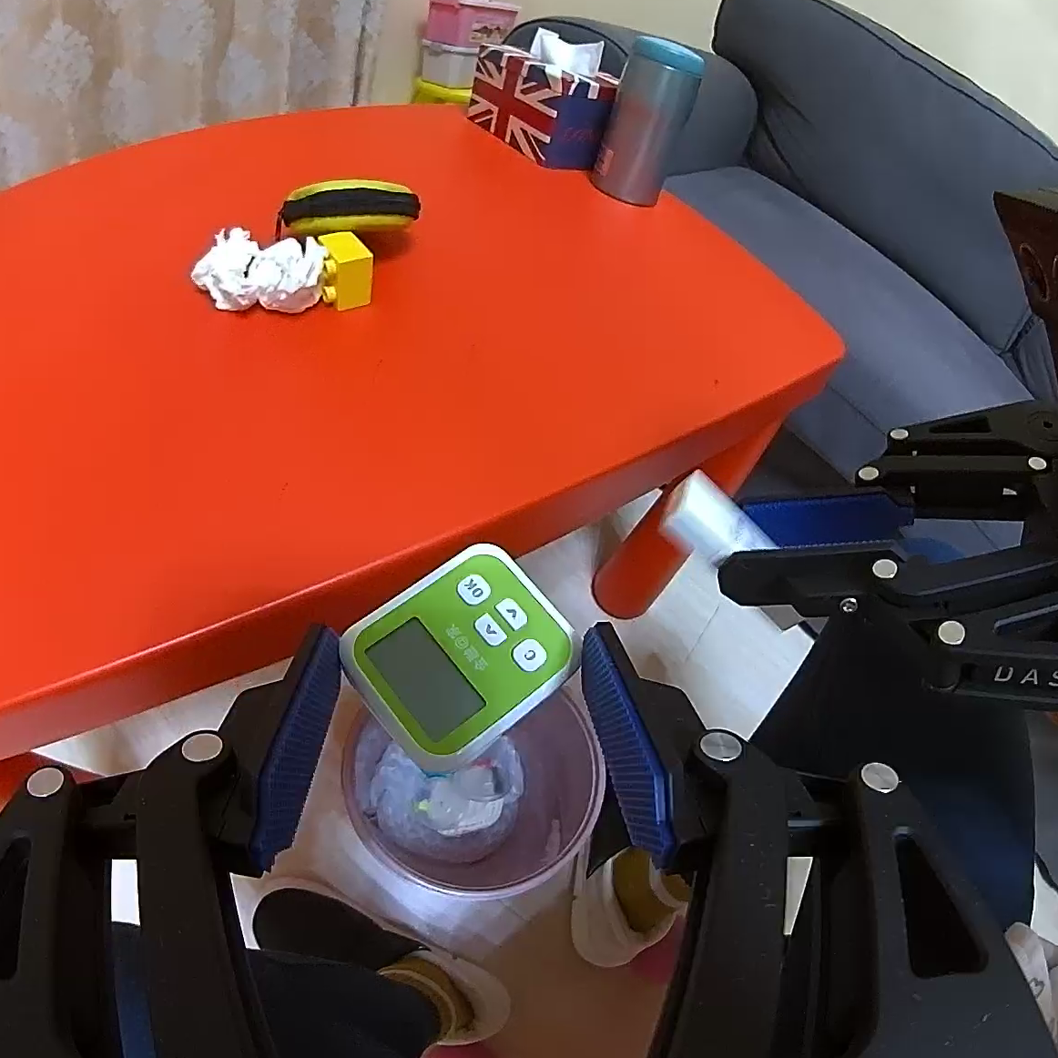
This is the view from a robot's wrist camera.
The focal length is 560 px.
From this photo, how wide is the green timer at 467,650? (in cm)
Around 4.7 cm across.
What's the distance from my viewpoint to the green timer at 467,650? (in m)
It's 0.122 m away.
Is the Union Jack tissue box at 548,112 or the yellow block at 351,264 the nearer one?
The yellow block, by the look of it.
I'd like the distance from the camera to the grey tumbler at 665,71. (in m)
Close to 0.335 m.
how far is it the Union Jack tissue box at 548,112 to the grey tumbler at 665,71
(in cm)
Around 12.1 cm, point to point.
